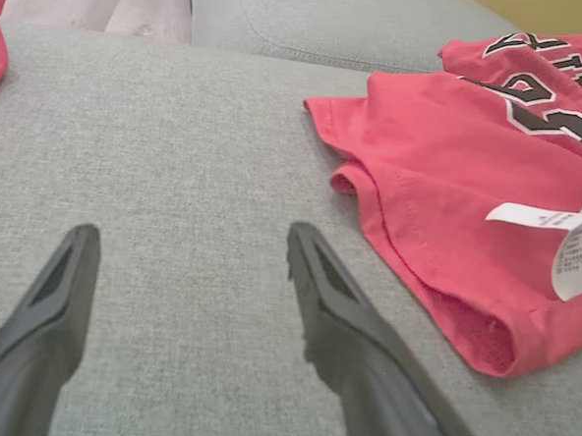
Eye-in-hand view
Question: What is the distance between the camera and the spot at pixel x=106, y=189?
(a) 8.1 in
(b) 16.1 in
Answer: (a) 8.1 in

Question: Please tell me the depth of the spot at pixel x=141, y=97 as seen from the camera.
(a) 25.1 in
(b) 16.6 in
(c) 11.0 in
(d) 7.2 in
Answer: (c) 11.0 in

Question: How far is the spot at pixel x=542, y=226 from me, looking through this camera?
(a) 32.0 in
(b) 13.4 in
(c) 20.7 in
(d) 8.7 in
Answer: (d) 8.7 in

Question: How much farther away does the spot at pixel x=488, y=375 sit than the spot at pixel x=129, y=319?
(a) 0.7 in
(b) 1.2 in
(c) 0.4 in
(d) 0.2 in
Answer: (b) 1.2 in

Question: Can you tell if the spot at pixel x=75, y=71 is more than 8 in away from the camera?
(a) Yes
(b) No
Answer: (a) Yes

